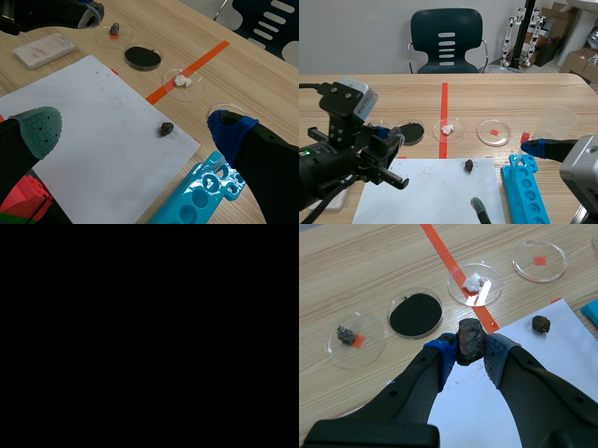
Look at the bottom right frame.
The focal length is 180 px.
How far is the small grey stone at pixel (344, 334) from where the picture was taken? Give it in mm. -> 265 mm.
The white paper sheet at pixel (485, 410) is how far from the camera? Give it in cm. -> 24 cm.
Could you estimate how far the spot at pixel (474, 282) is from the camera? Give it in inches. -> 12 in.
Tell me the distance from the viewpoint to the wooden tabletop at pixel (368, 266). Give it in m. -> 0.34 m.
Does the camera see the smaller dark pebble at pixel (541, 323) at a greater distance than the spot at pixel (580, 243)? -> No.
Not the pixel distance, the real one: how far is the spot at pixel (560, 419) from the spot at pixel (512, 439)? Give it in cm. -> 18 cm.
